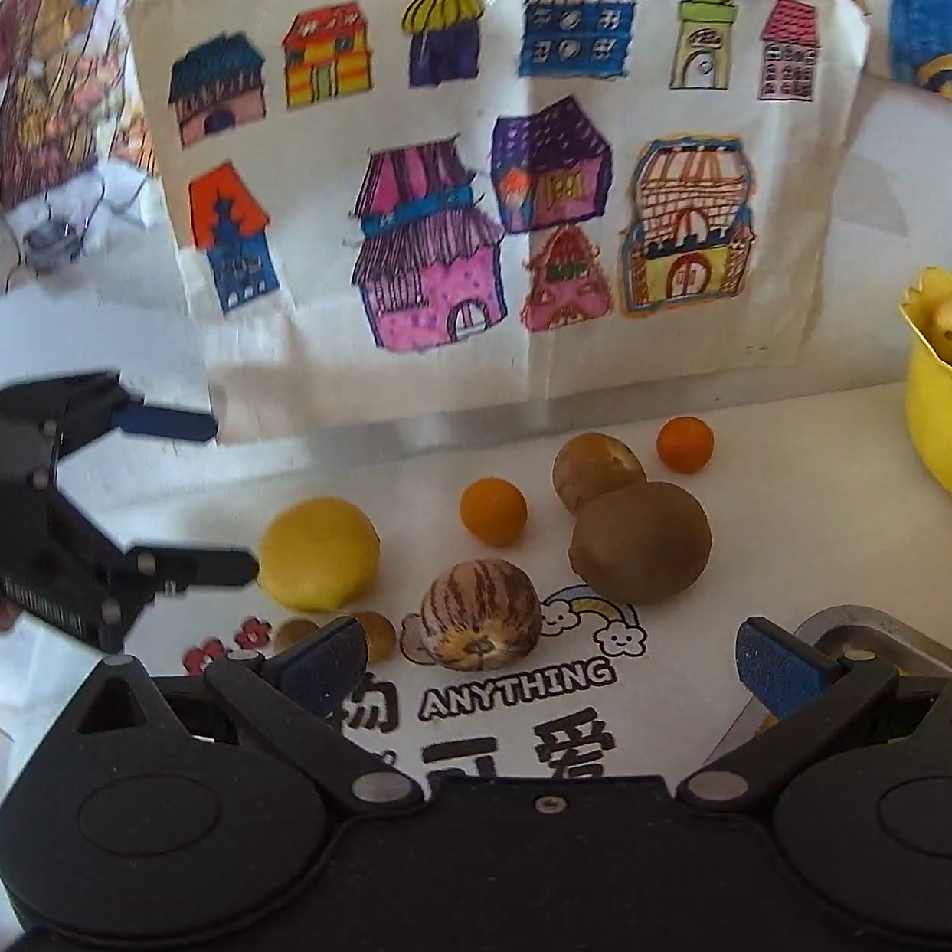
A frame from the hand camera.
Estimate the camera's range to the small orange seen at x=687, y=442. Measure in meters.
Close to 0.324 m.

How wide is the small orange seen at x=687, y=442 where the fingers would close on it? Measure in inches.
roughly 1.3 in

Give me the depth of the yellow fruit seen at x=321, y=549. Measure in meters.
About 0.244 m from the camera.

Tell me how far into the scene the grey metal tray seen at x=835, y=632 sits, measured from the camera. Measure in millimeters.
Roughly 240 mm from the viewpoint.

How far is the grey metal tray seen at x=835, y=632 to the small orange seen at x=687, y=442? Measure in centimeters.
My estimate is 13.8 cm.

